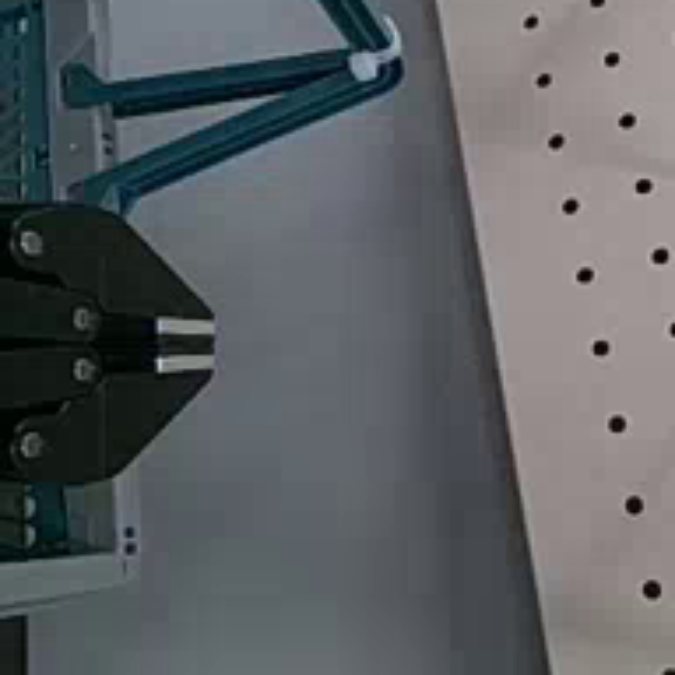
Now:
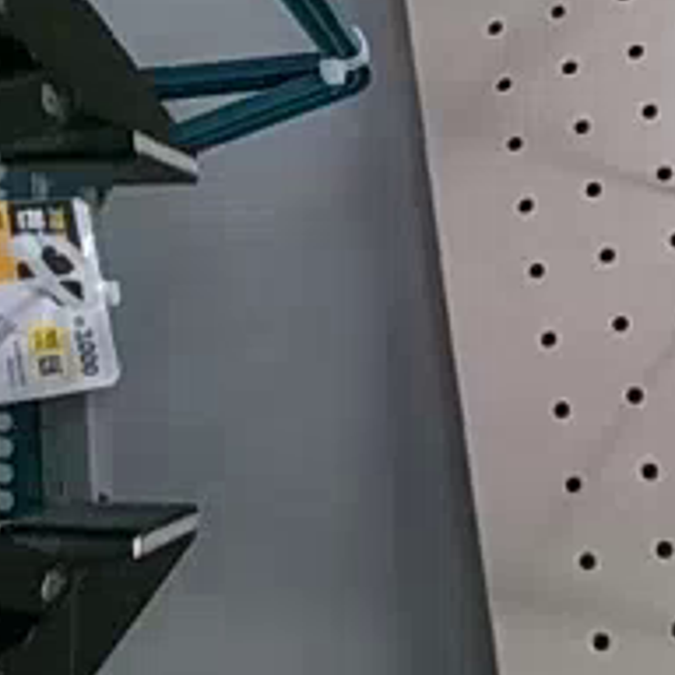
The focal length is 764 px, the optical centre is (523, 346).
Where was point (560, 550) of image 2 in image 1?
[622, 578]
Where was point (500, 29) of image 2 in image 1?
[537, 23]
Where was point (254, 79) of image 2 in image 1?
[274, 81]
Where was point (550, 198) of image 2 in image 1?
[596, 197]
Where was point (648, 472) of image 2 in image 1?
out of view
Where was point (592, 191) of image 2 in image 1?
[642, 188]
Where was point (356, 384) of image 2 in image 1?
[395, 403]
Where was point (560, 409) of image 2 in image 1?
[616, 424]
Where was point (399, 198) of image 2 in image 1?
[434, 206]
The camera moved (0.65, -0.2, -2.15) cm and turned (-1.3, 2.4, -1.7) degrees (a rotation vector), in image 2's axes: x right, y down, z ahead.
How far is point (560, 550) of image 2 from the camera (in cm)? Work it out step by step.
Same point in image 1: (622, 578)
Lens distortion: small
Corrected for the turn = (622, 578) rotated by (1.3, -2.4, 1.7) degrees = (582, 561)
Parallax in x = 582 - 560 = 22 px
Pixels from centre = 582 - 523 = 59 px
Depth = (focal length × move right - pixels from centre × move ahead) / parallax = (764 × 0.65 - 59 × (-2.15)) / 22 = (496.6 - (-126.85)) / 22 = 623.45 / 22 = 28.3 cm
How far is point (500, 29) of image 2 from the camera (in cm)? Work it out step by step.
Same point in image 1: (537, 23)
Lens distortion: small
Corrected for the turn = (537, 23) rotated by (1.3, -2.4, 1.7) degrees = (515, 3)
Parallax in y = 3 - 29 = -26 px
Pixels from centre = 3 - 346 = -343 px
Depth = (focal length × move down - pixels from centre × move ahead) / parallax = (764 × (-0.2) - (-343) × (-2.15)) / (-26) = (-152.8 - 737.45) / (-26) = -890.25 / (-26) = 34.2 cm
